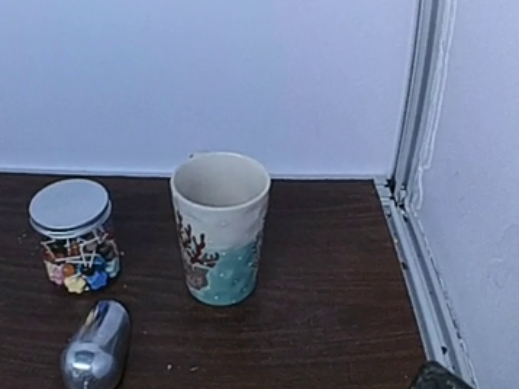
### If the right half of the photo were blacked out, could you still see the jar?
(A) no (B) yes
B

### Suppose the jar gets nudged to the right in the picture; would it end up more centred?
(A) yes (B) no
A

